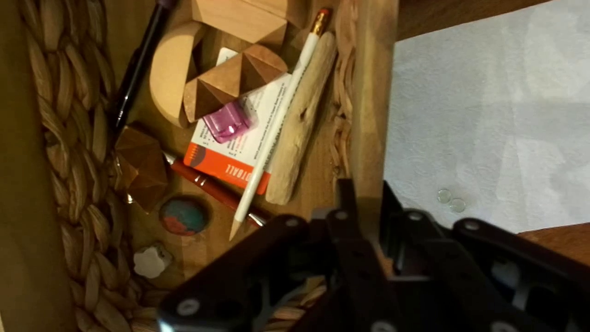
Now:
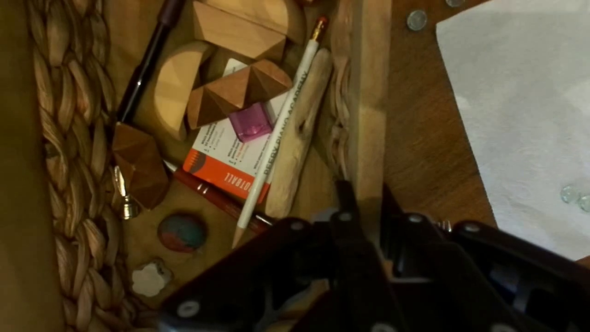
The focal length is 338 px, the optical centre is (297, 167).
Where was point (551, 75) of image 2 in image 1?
[442, 106]
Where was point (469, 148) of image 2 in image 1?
hidden
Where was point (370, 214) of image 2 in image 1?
on the gripper
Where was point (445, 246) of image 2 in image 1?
on the gripper
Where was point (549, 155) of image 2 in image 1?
[432, 167]
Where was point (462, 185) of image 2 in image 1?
hidden
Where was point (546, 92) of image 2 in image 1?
[437, 119]
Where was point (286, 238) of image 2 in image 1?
on the gripper
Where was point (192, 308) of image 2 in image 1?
on the gripper
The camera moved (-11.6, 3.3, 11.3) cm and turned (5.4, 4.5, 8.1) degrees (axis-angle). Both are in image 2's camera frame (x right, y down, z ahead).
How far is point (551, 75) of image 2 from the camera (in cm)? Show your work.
In image 1: (442, 106)
Lens distortion: small
Without the rotation = (442, 106) rotated by (-5.4, -4.5, -8.1) degrees = (402, 123)
Shift in x = 402 − 551 = -149 px
Pixels from centre = 402 − 297 = 105 px
Depth = (focal length × move right − pixels from centre × move ahead) ÷ shift = (338 × (-11.6) − 105 × 11.3) ÷ (-149) = (-3920.8 − 1186.5) ÷ (-149) = -5107.3 ÷ (-149) = 34.3 cm
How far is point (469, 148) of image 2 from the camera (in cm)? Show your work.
In image 1: hidden, so can't triangulate
Estimated depth ≈ 35.7 cm
